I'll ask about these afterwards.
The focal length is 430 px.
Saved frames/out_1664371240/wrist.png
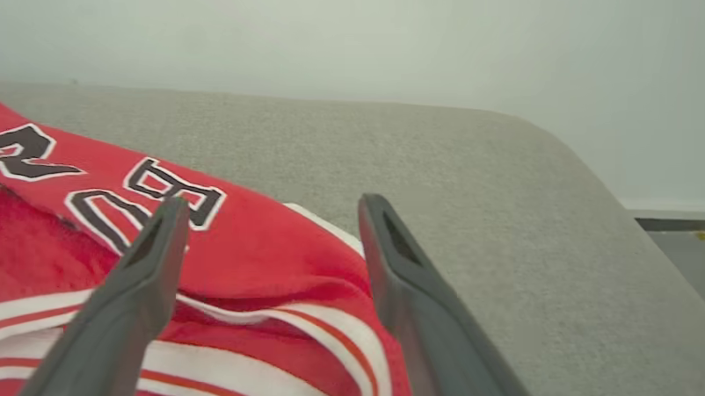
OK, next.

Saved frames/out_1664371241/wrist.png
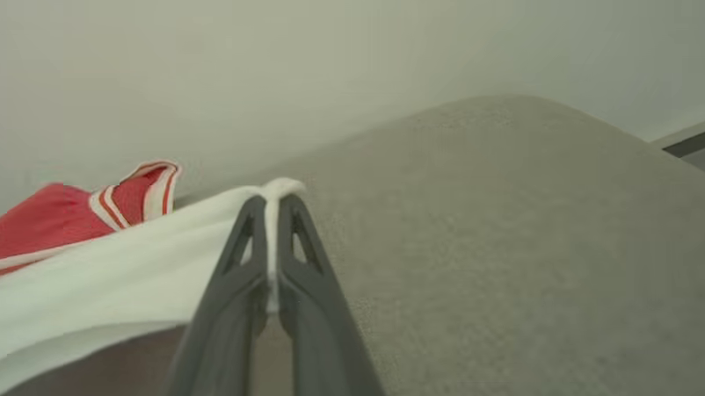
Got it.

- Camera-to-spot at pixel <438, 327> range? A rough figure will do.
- 22 centimeters
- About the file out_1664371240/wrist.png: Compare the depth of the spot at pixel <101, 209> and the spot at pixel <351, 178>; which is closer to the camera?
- the spot at pixel <101, 209>
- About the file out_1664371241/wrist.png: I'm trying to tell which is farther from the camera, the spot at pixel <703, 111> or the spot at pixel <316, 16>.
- the spot at pixel <703, 111>
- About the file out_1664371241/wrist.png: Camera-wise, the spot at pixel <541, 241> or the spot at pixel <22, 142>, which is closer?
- the spot at pixel <541, 241>
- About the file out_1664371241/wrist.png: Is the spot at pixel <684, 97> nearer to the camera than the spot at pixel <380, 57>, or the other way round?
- the spot at pixel <380, 57>
